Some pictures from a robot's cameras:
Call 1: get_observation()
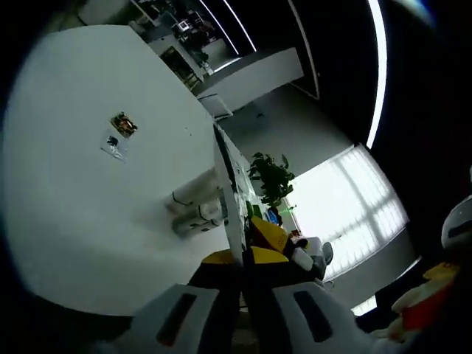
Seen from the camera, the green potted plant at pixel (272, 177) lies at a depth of 38.5 inches.
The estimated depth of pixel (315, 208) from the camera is 88.5 inches.
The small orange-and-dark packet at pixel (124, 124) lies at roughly 11.0 inches from the camera.
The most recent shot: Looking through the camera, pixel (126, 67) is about 13.4 inches away.
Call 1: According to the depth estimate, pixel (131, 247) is 7.1 inches from the camera.
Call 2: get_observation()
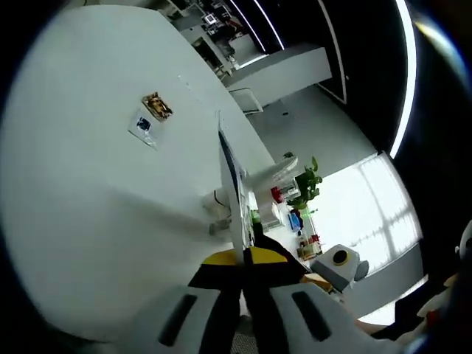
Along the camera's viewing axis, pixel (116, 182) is 5.5 inches out.
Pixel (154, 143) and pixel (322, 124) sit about 128.6 inches from each other.
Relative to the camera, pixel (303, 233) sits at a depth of 49.1 inches.
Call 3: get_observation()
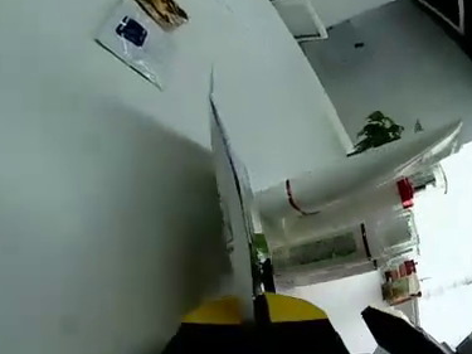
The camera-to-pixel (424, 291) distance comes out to 66.8 inches.
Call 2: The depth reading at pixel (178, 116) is 12.4 inches.
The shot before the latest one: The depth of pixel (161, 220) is 7.2 inches.
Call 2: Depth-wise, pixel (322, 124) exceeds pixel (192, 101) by 91.3 inches.
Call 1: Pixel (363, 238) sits 65.1 inches from the camera.
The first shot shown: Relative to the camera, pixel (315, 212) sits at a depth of 87.3 inches.
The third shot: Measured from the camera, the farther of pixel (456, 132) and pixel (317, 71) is pixel (317, 71).
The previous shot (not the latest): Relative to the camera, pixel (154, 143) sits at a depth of 8.8 inches.
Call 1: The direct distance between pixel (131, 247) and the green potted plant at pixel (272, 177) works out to 35.0 inches.
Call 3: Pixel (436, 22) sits 91.1 inches from the camera.
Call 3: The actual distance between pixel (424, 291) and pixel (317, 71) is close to 109.9 inches.
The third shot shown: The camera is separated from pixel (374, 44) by 107.2 inches.
